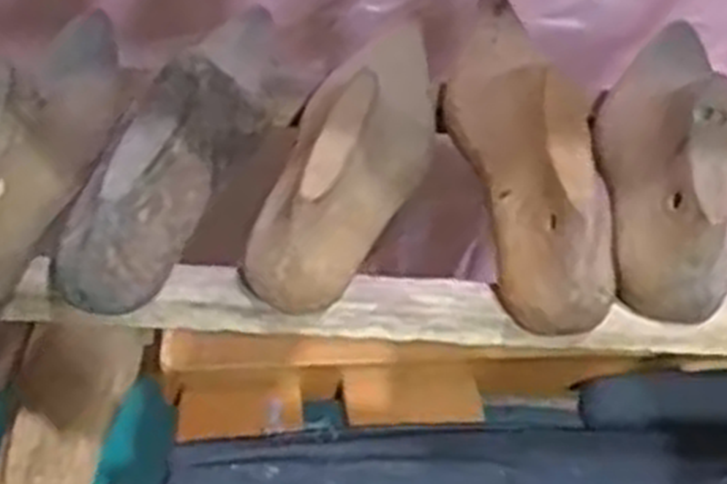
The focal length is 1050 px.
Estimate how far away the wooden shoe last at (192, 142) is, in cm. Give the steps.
Edges: (272, 19), (62, 300)
Physical size: about 17.9 cm
Size in the image = sqrt((272 - 62)^2 + (300 - 19)^2) = 351 px
Depth = focal length * physical size / size in the image = 1050 * 17.9 / 351 = 53.5 cm
